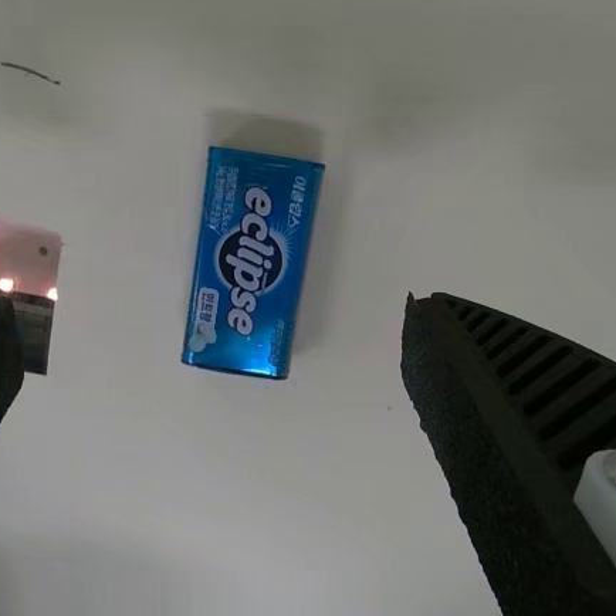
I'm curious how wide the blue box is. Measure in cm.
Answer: Approximately 3.7 centimeters.
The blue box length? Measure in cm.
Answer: Approximately 7.8 centimeters.
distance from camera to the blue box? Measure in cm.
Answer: Approximately 19.0 centimeters.
